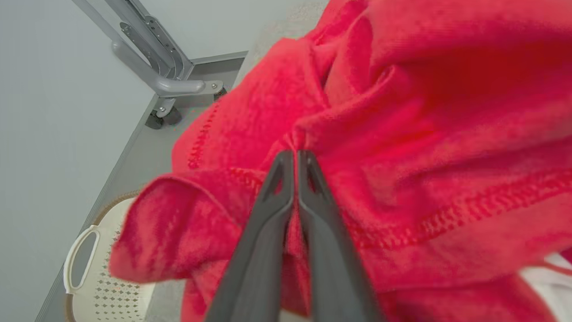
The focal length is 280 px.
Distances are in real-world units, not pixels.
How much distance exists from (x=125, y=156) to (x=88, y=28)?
12.35 inches

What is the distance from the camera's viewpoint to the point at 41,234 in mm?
554

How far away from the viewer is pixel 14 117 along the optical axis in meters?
0.499

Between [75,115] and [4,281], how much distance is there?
1.123 ft

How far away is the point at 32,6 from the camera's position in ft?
1.666

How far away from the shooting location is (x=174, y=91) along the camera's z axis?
80.3 cm

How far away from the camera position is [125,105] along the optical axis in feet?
2.361

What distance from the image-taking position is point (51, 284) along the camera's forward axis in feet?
1.870

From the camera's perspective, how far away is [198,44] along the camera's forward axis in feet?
2.643

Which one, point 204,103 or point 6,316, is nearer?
point 6,316

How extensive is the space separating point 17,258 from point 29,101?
0.300 meters

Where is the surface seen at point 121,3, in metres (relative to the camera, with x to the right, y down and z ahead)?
(-0.416, -0.400, 0.679)

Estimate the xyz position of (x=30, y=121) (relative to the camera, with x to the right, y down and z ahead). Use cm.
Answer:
(-49.3, -7.6, 52.4)

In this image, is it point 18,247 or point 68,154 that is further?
point 68,154

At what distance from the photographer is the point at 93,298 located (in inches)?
19.34

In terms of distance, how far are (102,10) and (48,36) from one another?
0.161 meters

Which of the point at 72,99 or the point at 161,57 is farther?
the point at 161,57

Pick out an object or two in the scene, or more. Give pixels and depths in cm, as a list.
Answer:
- cream perforated basket (102, 297): 50.4 cm
- wheel (172, 116): 84.6 cm
